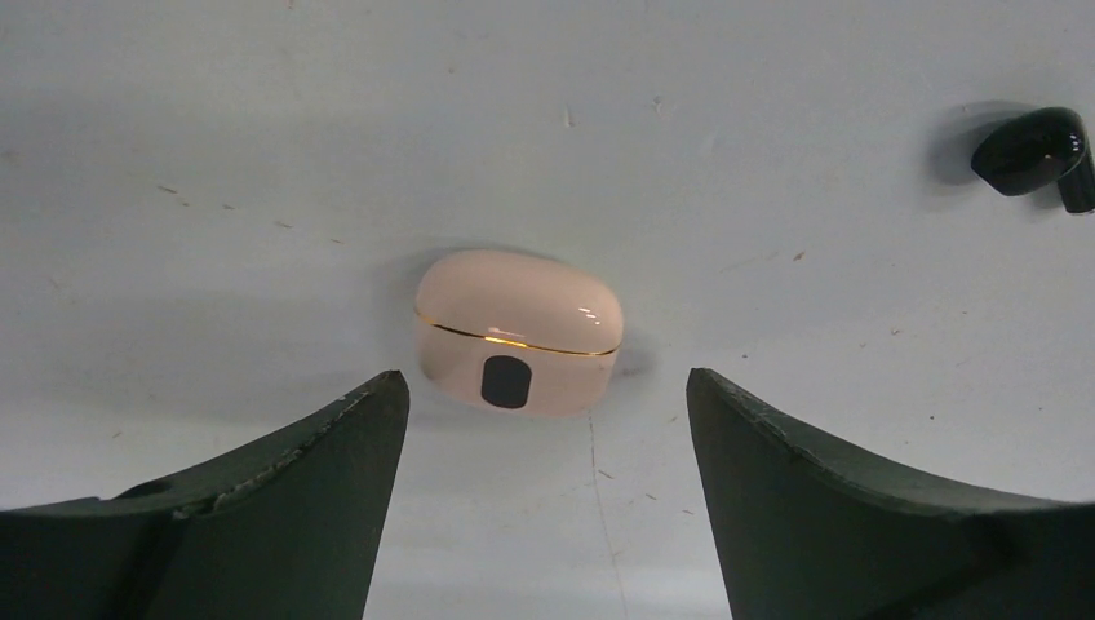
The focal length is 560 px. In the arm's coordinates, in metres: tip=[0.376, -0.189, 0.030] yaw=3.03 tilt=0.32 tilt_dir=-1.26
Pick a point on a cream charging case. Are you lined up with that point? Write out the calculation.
Cream charging case: at (518, 328)
Going straight down, the gripper lands at: (545, 381)
Gap right in the image ≈ -0.006 m
Gap up in the image ≈ 0.019 m
Image right, in the arm's axes = (cos(yaw), sin(yaw)) = (cos(3.03), sin(3.03)) = (-0.994, 0.111)
Image up, in the arm's axes = (-sin(yaw), cos(yaw)) = (-0.111, -0.994)
Move = gap right × image right + gap up × image up = -0.006 × (-0.994, 0.111) + 0.019 × (-0.111, -0.994) = (0.004, -0.020) m
Target = tip + move = (0.376, -0.189) + (0.004, -0.020) = (0.380, -0.209) m
Distance to move = √(0.004² + (-0.020)²) = 0.02040 m
Lined up (within 0.02 m)? 0.02040 ≥ 0.02, so no
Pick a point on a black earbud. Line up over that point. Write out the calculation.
Black earbud: at (1032, 154)
Going straight down, the gripper lands at: (545, 381)
Gap right in the image ≈ 0.099 m
Gap up in the image ≈ 0.063 m
Image right, in the arm's axes = (cos(yaw), sin(yaw)) = (cos(3.03), sin(3.03)) = (-0.994, 0.111)
Image up, in the arm's axes = (-sin(yaw), cos(yaw)) = (-0.111, -0.994)
Move = gap right × image right + gap up × image up = 0.099 × (-0.994, 0.111) + 0.063 × (-0.111, -0.994) = (-0.105, -0.052) m
Target = tip + move = (0.376, -0.189) + (-0.105, -0.052) = (0.271, -0.241) m
Distance to move = √((-0.105)² + (-0.052)²) = 0.117 m
Already lined up (within 0.02 m)? 0.117 ≥ 0.02, so no
